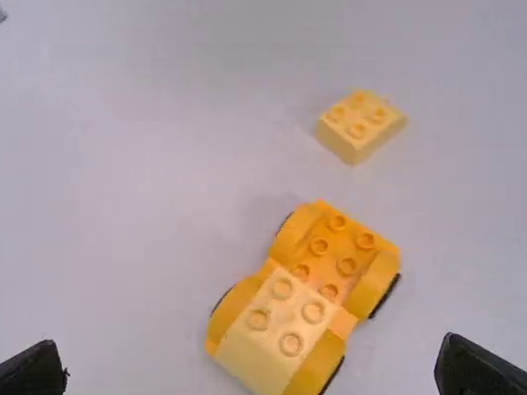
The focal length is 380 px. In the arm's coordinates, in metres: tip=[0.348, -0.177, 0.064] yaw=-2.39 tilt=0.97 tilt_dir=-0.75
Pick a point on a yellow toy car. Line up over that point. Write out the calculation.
Yellow toy car: at (282, 312)
Going straight down, the gripper lands at: (266, 385)
Error right in the picture ≈ 0.008 m
Error up in the picture ≈ 0.027 m
Picture right, in the arm's axes = (cos(yaw), sin(yaw)) = (cos(-2.39), sin(-2.39)) = (-0.731, -0.683)
Picture up, in the arm's axes = (-sin(yaw), cos(yaw)) = (0.683, -0.731)
Move = error right · picture right + error up · picture up = 0.008 · (-0.731, -0.683) + 0.027 · (0.683, -0.731) = (0.013, -0.025) m
Target = tip + move = (0.348, -0.177) + (0.013, -0.025) = (0.361, -0.202) m
Distance to move = √(0.013² + (-0.025)²) = 0.028 m
Already lined up (within 0.02 m)? 0.028 ≥ 0.02, so no
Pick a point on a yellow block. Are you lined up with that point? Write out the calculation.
Yellow block: at (360, 128)
Going straight down, the gripper lands at: (266, 385)
Error right in the picture ≈ 0.058 m
Error up in the picture ≈ 0.136 m
Picture right, in the arm's axes = (cos(yaw), sin(yaw)) = (cos(-2.39), sin(-2.39)) = (-0.731, -0.683)
Picture up, in the arm's axes = (-sin(yaw), cos(yaw)) = (0.683, -0.731)
Move = error right · picture right + error up · picture up = 0.058 · (-0.731, -0.683) + 0.136 · (0.683, -0.731) = (0.050, -0.139) m
Target = tip + move = (0.348, -0.177) + (0.050, -0.139) = (0.398, -0.316) m
Distance to move = √(0.050² + (-0.139)²) = 0.148 m
Lined up (within 0.02 m)? 0.148 ≥ 0.02, so no
